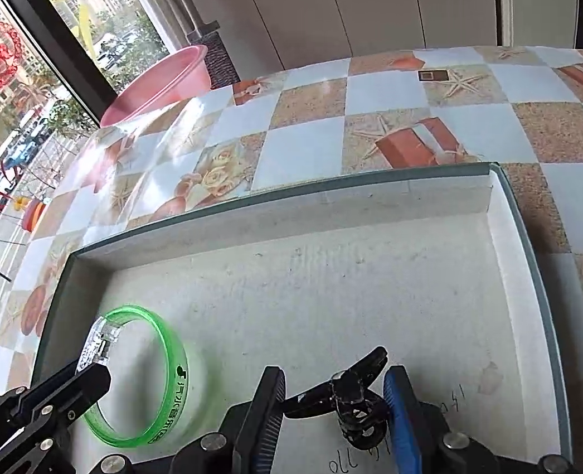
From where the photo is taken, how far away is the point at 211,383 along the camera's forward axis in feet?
0.518

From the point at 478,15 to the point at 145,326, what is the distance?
1.383 m

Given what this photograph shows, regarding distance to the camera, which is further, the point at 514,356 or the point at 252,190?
the point at 252,190

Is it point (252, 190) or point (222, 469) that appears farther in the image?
point (252, 190)

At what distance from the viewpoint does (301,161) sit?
0.772 ft

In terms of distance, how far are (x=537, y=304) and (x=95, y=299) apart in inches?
11.02

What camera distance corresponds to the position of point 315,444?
123mm

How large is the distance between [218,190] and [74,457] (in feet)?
0.722

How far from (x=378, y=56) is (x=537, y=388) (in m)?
0.315

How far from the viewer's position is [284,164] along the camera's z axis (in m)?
0.239

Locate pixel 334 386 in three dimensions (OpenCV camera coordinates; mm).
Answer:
(13, 48, 103)

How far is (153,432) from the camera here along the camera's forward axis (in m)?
0.138

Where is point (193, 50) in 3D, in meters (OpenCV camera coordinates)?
(-0.316, -0.590, 0.932)

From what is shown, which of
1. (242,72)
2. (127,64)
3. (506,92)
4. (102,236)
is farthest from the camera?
(242,72)

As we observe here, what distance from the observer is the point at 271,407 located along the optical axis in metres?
0.091

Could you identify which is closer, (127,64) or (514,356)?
(514,356)

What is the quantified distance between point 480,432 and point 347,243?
11.2 centimetres

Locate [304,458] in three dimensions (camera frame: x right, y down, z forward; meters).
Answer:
(0.003, 0.091, 0.121)

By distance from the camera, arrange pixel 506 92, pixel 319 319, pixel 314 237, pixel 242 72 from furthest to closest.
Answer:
1. pixel 242 72
2. pixel 506 92
3. pixel 314 237
4. pixel 319 319

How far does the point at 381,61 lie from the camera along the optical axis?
0.954 ft

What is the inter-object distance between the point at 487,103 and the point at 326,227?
0.158 m

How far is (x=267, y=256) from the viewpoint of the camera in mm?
191

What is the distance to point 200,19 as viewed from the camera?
1.086m
